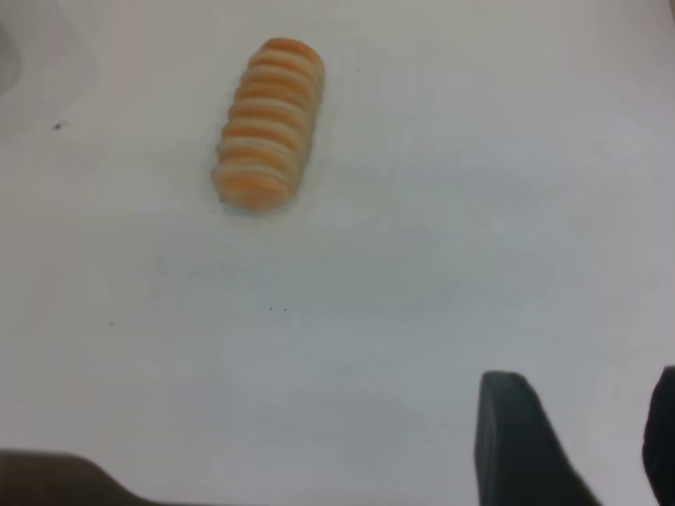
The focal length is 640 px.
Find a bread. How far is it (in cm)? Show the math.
Location: (266, 144)
Edge pixels: (230, 111), (311, 138)
Size in pixels = sqrt((311 - 230)^2 + (138 - 111)^2) = 85 px
Real size: about 6.2 cm
Depth = focal length * real size / size in pixels = 640 * 6.2 / 85 = 46.7 cm
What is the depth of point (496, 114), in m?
0.518
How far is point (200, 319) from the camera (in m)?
0.438
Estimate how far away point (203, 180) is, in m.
0.485
